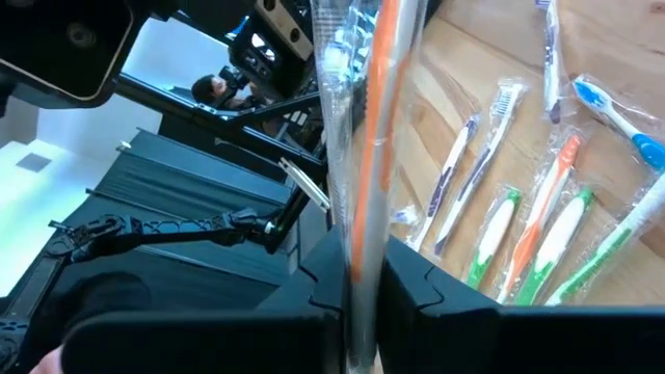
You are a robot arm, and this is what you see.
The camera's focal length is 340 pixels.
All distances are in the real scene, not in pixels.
How far would I have to move to get from the spot at column 527, row 273 to the spot at column 530, row 43 in a straight line?
=> Approx. 243 mm.
Can you measure the spot at column 138, row 124 to the spot at column 29, row 282?
=> Approx. 3018 mm.
how far apart the spot at column 636, row 170 and the spot at column 255, row 177
=> Approx. 3517 mm.
Which one is less deep in the scene, the spot at column 527, row 273 or the spot at column 138, row 124?
=> The spot at column 527, row 273.
Compute the depth of the spot at column 29, row 282 in camera coordinates.
=> Approx. 578 mm.
Which one is less deep in the scene, the spot at column 68, row 158 or the spot at column 636, row 170?
=> The spot at column 636, row 170.
Identify whichever of the spot at column 530, row 43 and the spot at column 255, row 177 lies farther from the camera.
=> The spot at column 255, row 177.
